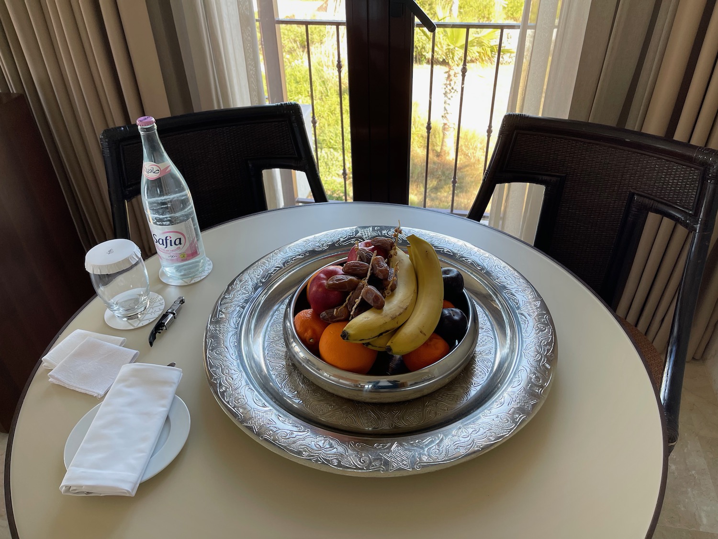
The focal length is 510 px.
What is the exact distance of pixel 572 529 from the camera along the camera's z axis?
0.58 metres

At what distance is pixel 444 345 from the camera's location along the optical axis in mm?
718

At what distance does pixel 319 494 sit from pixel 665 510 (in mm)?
1237

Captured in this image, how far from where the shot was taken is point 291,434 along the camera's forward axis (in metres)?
0.64

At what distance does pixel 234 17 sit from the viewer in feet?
5.53

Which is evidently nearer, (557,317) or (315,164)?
(557,317)

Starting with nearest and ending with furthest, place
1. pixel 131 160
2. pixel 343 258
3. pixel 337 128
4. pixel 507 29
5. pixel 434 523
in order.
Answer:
pixel 434 523
pixel 343 258
pixel 131 160
pixel 507 29
pixel 337 128

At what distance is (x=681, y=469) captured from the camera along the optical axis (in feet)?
4.91

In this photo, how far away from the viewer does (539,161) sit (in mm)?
1262

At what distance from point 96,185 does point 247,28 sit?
87 centimetres

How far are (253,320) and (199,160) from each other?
69 centimetres

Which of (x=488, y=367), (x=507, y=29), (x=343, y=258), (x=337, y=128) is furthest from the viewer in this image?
(x=337, y=128)

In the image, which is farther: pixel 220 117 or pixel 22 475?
pixel 220 117

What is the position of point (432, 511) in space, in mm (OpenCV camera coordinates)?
(87, 287, 605)

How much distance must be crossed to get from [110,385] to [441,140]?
2056 mm

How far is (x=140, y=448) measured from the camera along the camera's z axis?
65cm

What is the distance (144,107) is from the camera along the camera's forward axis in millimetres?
1791

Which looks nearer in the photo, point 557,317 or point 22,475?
point 22,475

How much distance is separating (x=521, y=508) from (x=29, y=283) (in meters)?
1.67

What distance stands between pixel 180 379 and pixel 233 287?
0.20 metres

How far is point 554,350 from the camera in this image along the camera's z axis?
0.76 meters

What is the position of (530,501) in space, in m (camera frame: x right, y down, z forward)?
(0.21, 0.28, 0.61)

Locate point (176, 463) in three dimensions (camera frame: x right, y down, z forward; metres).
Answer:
(-0.24, 0.25, 0.66)
